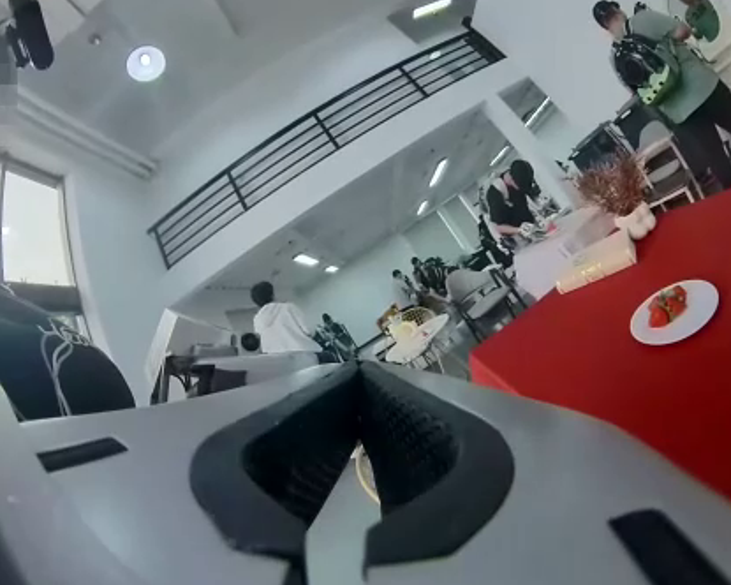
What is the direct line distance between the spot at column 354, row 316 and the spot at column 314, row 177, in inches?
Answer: 131.8 in.
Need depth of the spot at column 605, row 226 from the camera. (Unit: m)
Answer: 1.314 m.
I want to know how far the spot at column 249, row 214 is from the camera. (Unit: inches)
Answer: 123.6 in.
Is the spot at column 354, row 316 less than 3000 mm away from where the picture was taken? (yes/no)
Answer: No.
